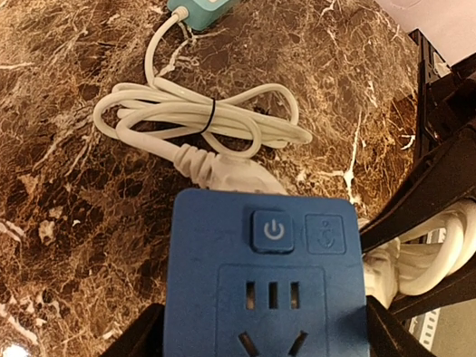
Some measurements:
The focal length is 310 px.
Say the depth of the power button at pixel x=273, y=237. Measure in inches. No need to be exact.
3in
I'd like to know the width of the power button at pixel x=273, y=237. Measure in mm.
12mm
